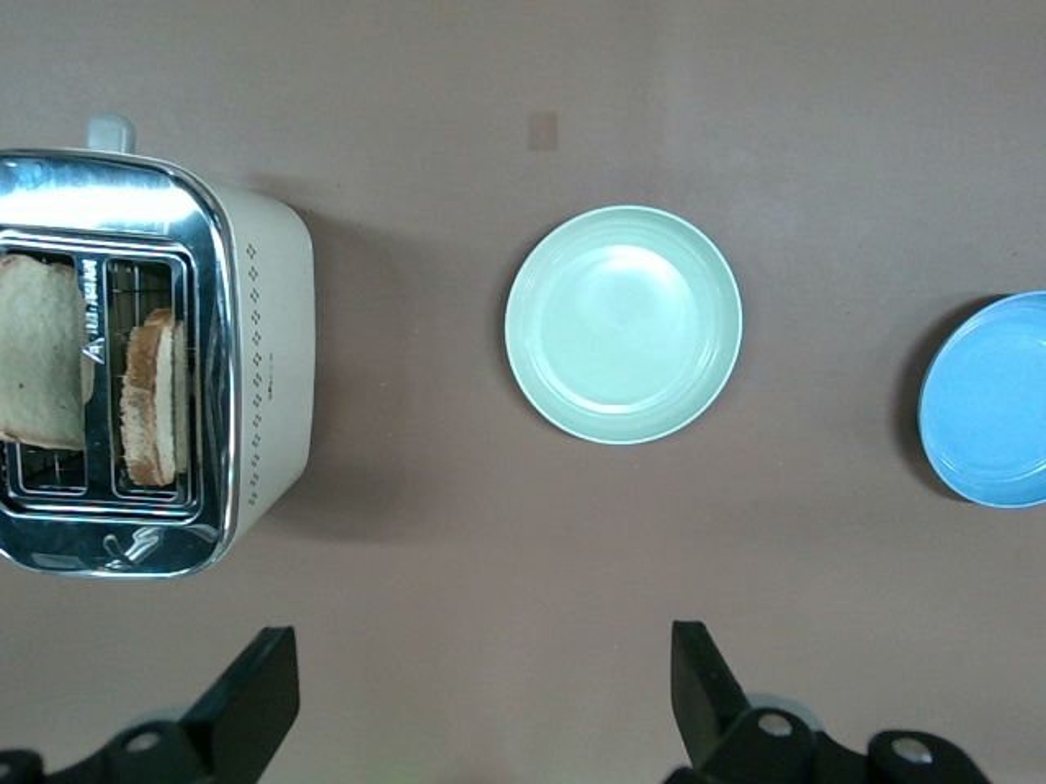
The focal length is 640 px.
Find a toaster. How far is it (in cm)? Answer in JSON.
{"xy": [151, 236], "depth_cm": 34.4}
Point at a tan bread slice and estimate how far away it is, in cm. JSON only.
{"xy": [44, 384], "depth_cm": 35.4}
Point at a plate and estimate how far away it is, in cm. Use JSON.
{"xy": [623, 317], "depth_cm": 54.1}
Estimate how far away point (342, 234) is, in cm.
52.4
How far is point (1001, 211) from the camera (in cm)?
54.9
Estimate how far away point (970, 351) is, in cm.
56.0
